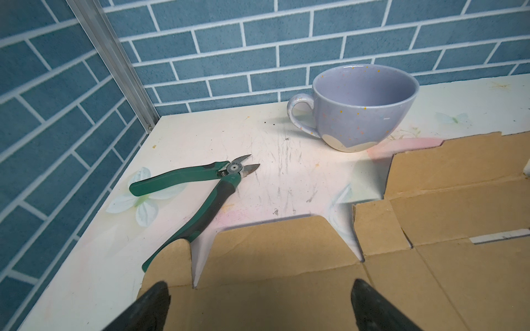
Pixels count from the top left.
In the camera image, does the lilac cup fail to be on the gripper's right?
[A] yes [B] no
B
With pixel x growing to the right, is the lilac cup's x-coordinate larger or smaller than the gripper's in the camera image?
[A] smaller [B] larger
B
